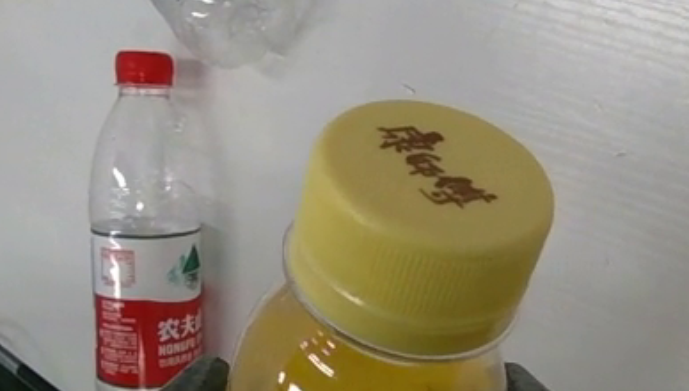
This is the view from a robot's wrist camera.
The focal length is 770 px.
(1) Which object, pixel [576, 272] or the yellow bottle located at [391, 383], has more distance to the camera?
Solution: pixel [576, 272]
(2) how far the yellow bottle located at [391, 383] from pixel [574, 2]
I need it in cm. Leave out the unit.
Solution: 26.7
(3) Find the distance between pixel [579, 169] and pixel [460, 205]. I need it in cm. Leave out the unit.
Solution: 25.3
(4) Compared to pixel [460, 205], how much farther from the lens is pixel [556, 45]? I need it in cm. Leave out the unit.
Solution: 24.0
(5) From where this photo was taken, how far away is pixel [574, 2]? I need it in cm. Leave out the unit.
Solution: 32.7
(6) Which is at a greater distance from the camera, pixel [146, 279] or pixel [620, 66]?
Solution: pixel [146, 279]
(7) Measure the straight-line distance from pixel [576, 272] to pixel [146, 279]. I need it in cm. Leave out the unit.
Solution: 23.6
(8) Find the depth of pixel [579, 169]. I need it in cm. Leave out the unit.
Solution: 33.1
